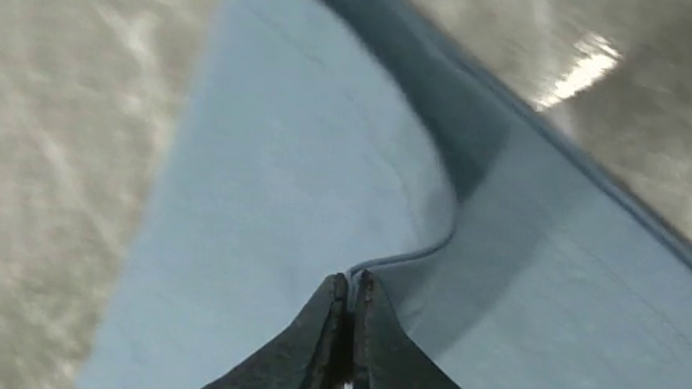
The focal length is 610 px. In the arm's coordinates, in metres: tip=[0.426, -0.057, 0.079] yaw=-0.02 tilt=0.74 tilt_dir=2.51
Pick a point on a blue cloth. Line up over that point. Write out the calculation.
Blue cloth: pixel (343, 146)
Going straight down, the gripper lands at: (466, 208)
Gap right in the image ≈ -0.047 m
Gap up in the image ≈ 0.010 m
Image right, in the arm's axes = (cos(yaw), sin(yaw)) = (cos(-0.02), sin(-0.02)) = (1.000, -0.020)
Image up, in the arm's axes = (-sin(yaw), cos(yaw)) = (0.020, 1.000)
Move = gap right * image right + gap up * image up = -0.047 * (1.000, -0.020) + 0.010 * (0.020, 1.000) = (-0.047, 0.011) m
Target = tip + move = (0.426, -0.057) + (-0.047, 0.011) = (0.379, -0.046) m
Distance to move = sqrt((-0.047)^2 + 0.011^2) = 0.048 m
Already lined up (within 0.02 m)? 0.048 >= 0.02, so no
